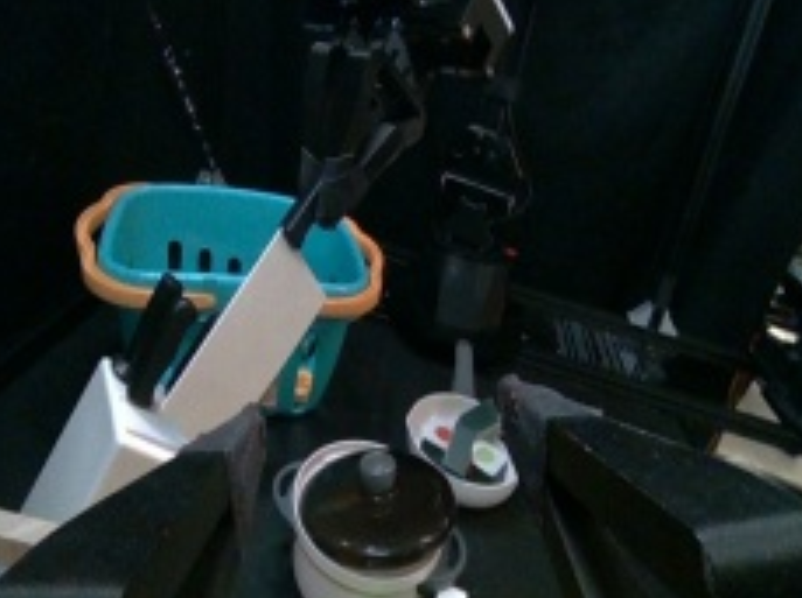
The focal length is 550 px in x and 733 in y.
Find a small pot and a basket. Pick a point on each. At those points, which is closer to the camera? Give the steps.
Small pot: pixel (376, 533), depth ≈ 32.3 cm
Basket: pixel (211, 239), depth ≈ 51.9 cm
Compare the depths: 32.3 < 51.9
Closer: small pot
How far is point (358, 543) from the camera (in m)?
0.317
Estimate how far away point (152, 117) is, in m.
0.628
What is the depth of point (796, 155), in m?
0.589
